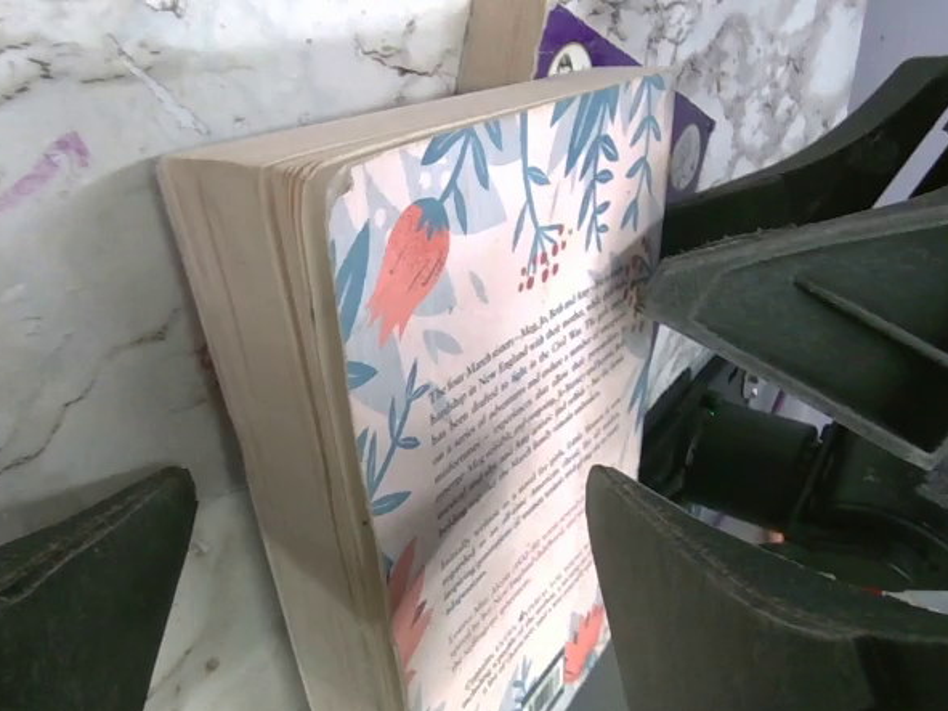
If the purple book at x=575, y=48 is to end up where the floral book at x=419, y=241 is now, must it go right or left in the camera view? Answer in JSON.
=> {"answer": "left"}
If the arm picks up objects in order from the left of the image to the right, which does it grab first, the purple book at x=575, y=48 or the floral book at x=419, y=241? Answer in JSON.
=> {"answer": "the floral book"}
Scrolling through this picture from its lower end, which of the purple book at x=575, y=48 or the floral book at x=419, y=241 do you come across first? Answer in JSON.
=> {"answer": "the floral book"}
